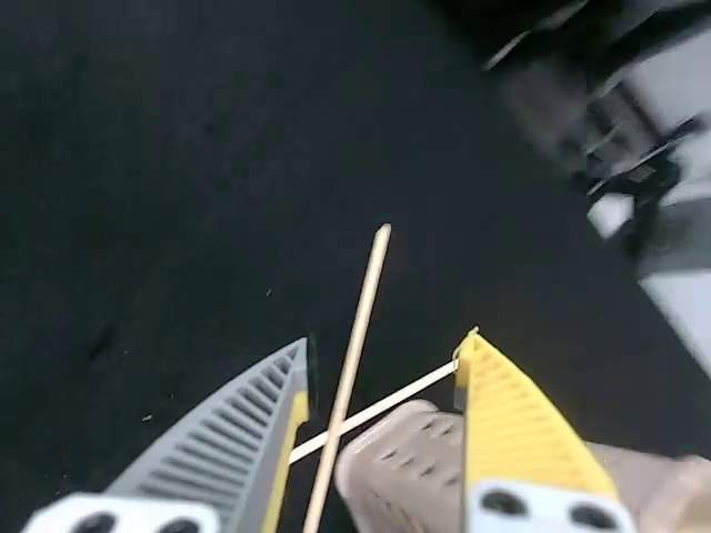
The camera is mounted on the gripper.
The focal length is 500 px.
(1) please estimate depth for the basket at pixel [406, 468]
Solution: 23.9 cm
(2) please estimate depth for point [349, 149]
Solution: 31.0 cm
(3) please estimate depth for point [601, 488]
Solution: 8.0 cm
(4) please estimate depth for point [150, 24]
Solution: 26.6 cm
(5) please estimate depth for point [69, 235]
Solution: 23.4 cm
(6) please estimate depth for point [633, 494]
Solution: 16.5 cm
